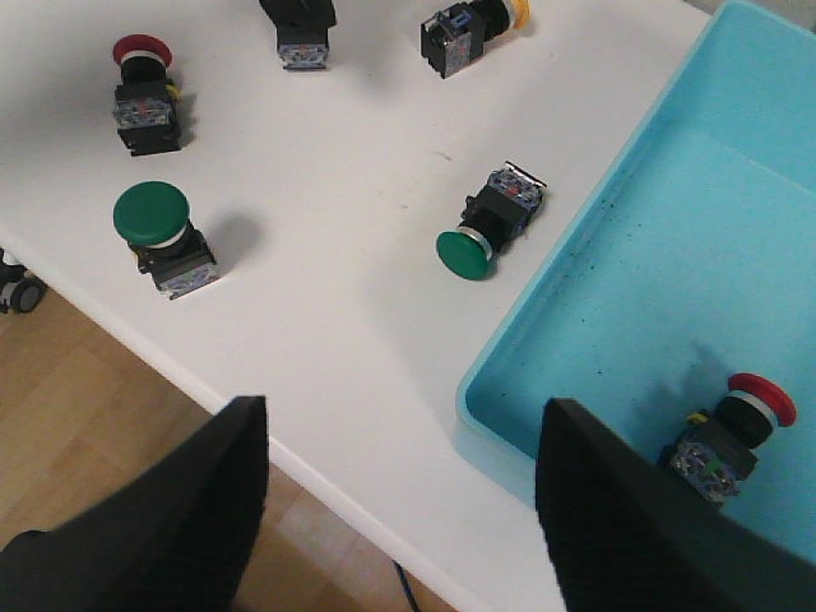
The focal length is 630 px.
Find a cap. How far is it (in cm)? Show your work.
Pixel: (151, 211)
Endpoints: (114, 213), (188, 213)
Apparent size = 188 - 114 = 74 px
True size: about 3.6 cm
Distance = focal length * true size / apparent size = 630 * 3.6 / 74 = 30.6 cm
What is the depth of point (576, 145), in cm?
45.9
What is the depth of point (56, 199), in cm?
41.2
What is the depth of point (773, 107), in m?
0.41
